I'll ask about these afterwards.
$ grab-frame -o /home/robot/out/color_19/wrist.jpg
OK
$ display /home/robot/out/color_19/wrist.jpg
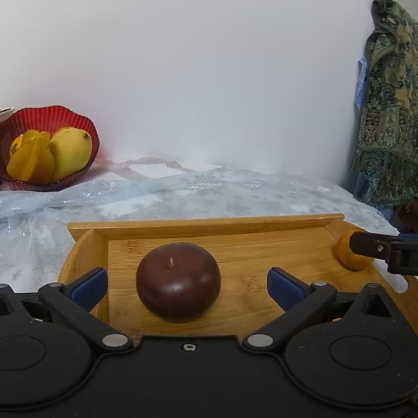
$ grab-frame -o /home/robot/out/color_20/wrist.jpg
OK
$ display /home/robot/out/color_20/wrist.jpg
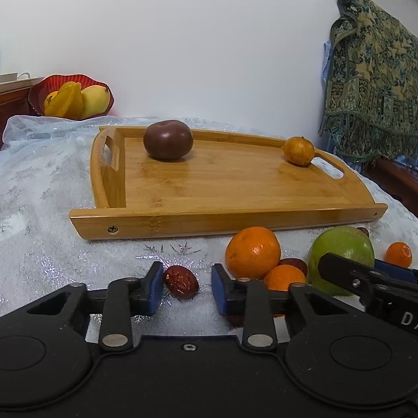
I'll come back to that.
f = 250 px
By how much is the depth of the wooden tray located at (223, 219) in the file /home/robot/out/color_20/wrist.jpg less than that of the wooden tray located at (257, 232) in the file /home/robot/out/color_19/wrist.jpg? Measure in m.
0.097 m.

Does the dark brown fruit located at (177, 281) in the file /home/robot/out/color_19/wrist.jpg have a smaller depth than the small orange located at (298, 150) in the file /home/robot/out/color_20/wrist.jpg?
Yes.

